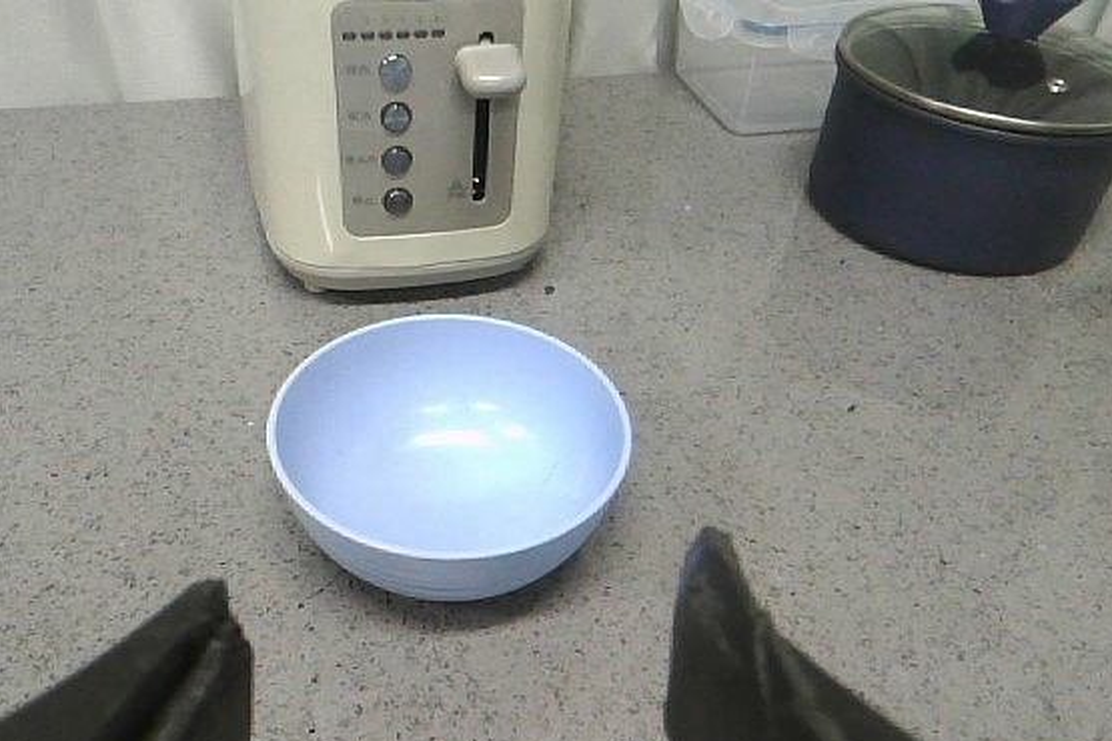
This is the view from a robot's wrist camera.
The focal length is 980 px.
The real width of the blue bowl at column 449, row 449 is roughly 12.6 cm.
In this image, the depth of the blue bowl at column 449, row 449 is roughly 41.3 cm.
